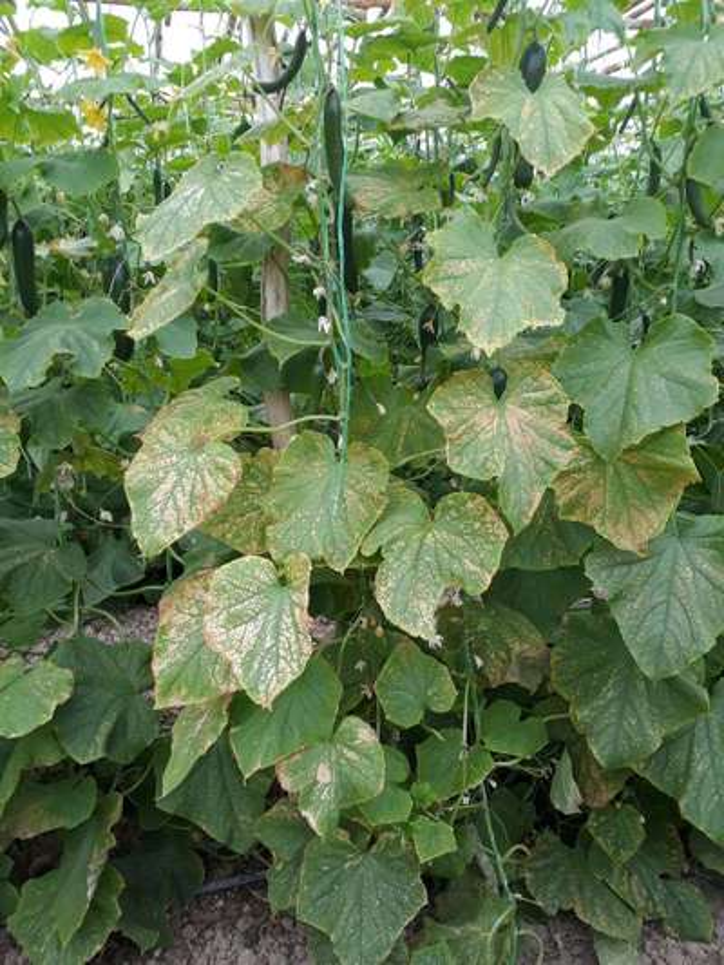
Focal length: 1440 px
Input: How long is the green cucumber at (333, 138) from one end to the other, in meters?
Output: I'd put the green cucumber at (333, 138) at 0.132 meters.
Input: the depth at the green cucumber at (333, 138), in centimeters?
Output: It's 175.2 centimeters away.
